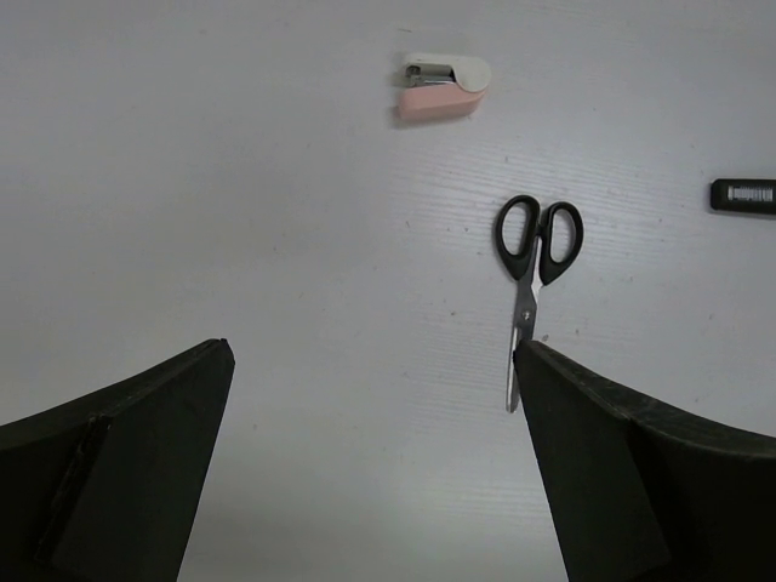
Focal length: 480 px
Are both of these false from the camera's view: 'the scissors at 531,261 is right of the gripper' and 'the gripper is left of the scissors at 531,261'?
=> no
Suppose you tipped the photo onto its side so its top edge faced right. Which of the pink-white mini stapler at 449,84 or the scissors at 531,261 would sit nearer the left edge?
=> the scissors
